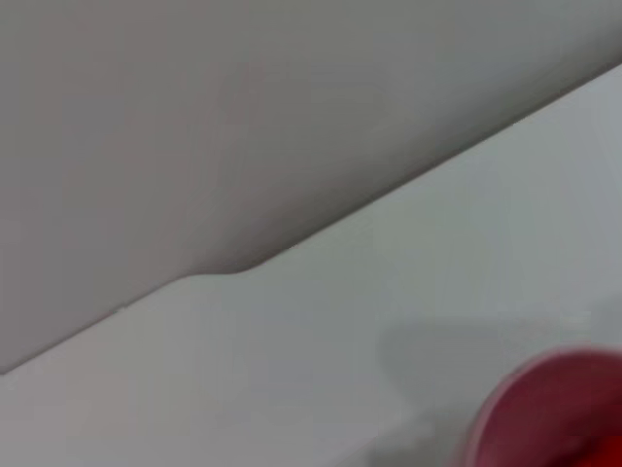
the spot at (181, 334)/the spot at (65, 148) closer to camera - The spot at (65, 148)
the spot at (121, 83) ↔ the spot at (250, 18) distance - 0.070 meters
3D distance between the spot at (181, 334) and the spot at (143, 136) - 0.134 meters
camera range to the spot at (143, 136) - 0.312 meters
